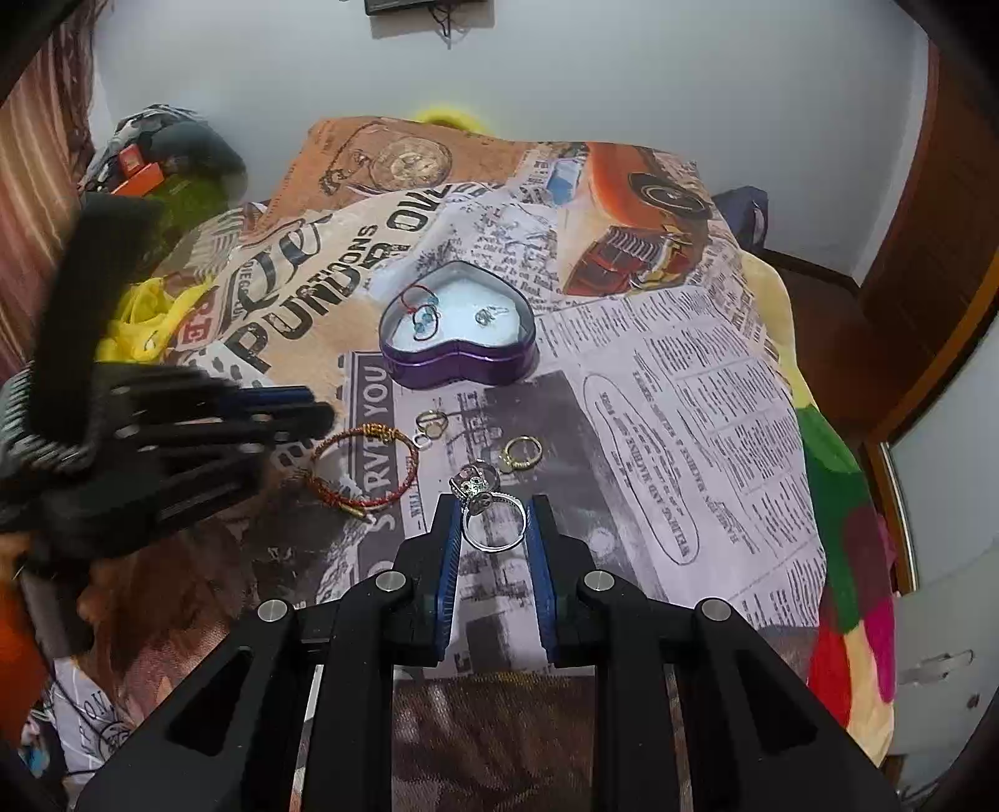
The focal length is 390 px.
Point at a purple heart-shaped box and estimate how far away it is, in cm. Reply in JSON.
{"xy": [462, 353], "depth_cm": 23.5}
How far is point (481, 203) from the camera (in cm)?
34.3
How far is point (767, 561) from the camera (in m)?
0.14
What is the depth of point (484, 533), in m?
0.18
